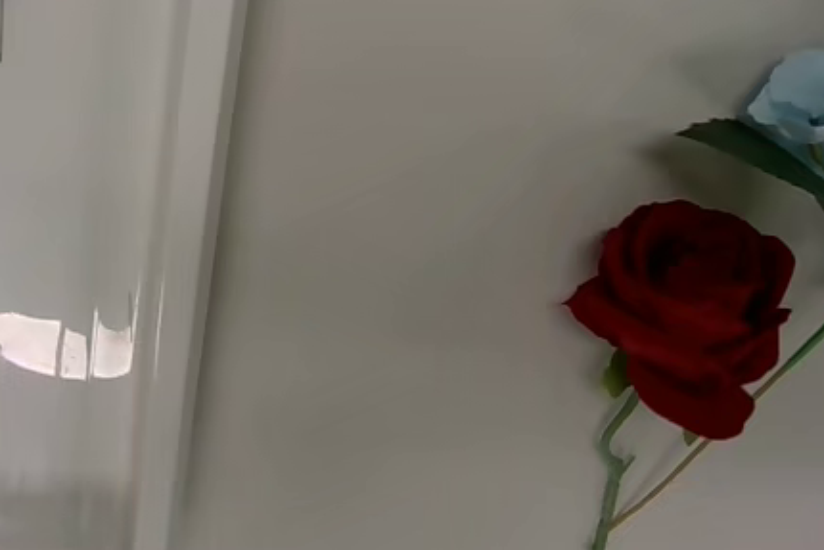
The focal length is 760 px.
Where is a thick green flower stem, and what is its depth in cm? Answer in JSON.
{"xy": [614, 468], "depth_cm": 38.0}
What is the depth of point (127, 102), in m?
0.250
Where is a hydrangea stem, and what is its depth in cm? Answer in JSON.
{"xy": [796, 357], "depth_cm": 37.8}
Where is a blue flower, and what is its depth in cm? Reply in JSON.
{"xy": [809, 102], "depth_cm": 31.1}
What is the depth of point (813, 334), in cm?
37.7
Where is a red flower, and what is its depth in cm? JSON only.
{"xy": [690, 309], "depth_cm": 27.6}
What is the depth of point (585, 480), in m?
0.379
